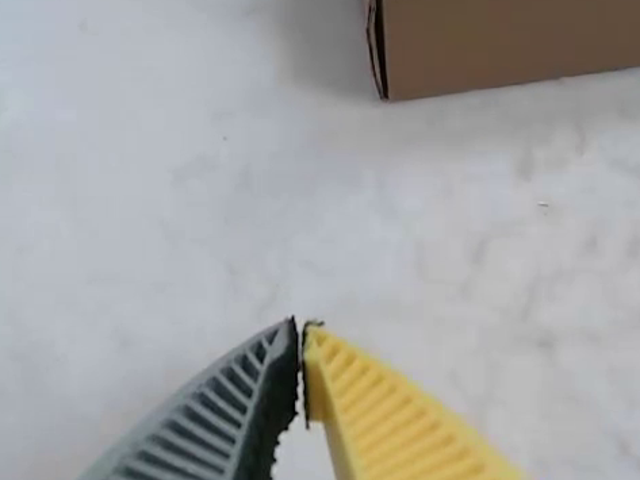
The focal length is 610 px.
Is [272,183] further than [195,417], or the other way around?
[272,183]

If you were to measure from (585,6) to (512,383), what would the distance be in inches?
5.16

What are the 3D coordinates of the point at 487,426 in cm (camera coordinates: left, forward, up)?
(-4.8, 17.6, -5.3)

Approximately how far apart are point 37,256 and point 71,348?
45mm

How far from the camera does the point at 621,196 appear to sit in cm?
20.9

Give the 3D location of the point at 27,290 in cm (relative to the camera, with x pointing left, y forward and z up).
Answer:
(10.4, 22.2, -1.8)

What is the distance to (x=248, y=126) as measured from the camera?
251 millimetres

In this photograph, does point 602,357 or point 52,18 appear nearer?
point 602,357

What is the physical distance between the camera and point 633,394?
176 millimetres

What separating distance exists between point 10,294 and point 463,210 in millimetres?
162

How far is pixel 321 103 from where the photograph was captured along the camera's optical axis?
0.252m

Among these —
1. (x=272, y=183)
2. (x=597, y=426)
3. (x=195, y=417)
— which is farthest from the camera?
(x=272, y=183)

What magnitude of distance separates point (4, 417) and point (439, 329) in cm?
13.7

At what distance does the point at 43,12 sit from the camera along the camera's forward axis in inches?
12.11

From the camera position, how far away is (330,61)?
26.4cm

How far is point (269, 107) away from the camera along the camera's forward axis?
255mm

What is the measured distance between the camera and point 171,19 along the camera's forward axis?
0.292 m

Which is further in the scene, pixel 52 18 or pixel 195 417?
pixel 52 18

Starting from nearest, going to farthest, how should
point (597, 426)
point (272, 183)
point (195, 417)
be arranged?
point (195, 417) < point (597, 426) < point (272, 183)

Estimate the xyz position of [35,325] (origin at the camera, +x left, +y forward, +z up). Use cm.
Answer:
(9.6, 21.3, -2.9)

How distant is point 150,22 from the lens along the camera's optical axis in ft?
0.962

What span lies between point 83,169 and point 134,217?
0.120 ft

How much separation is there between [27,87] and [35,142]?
36 millimetres
